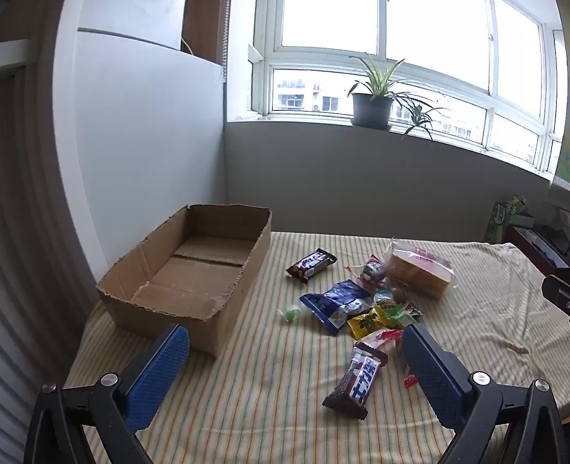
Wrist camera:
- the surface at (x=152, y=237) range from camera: 34.6 cm
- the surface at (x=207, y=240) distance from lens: 44.0 cm
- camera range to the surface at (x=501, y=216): 76.2 cm
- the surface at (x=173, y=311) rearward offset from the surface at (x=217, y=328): 6.8 cm
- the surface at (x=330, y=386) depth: 20.6 cm
